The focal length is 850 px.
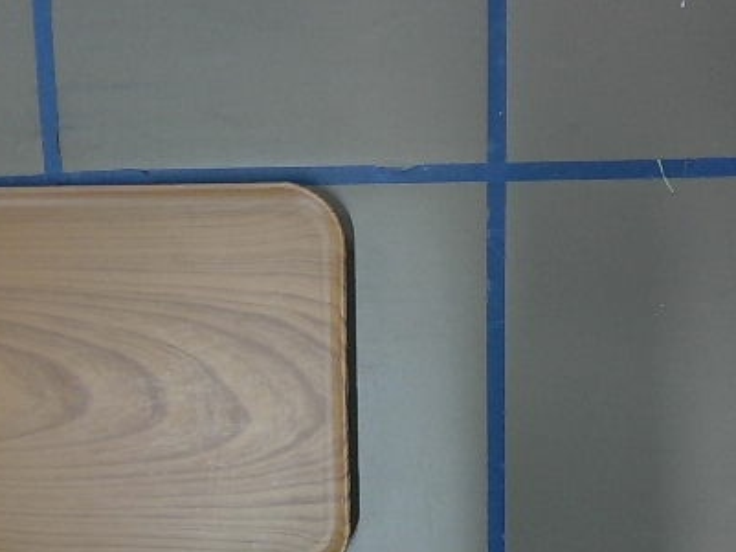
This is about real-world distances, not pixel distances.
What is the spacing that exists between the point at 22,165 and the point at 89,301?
0.269 ft

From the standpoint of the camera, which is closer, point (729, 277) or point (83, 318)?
point (729, 277)

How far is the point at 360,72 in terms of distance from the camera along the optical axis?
455 mm

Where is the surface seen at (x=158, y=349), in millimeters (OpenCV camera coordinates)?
(-116, 41, 475)

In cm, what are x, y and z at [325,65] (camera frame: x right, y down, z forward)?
(-2.2, -11.2, 45.6)

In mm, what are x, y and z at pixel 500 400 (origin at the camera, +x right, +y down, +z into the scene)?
(73, 69, 462)

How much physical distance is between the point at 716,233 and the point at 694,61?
9.0 centimetres

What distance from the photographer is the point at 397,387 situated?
0.47m

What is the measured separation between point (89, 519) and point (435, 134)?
29.3 cm

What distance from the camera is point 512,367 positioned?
0.46 metres

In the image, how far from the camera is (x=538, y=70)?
0.45 m

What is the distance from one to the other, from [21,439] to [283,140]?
8.92 inches

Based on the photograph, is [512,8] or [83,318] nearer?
[512,8]

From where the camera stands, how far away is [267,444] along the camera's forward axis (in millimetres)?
474

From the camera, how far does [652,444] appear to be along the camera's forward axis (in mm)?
456

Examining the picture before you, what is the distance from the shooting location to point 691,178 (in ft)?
1.46

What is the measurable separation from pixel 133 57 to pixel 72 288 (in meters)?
0.13

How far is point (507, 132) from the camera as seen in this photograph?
0.45m

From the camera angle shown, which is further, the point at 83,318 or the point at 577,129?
the point at 83,318

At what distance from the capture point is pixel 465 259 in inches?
18.01

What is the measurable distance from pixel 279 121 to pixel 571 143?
15.5 cm
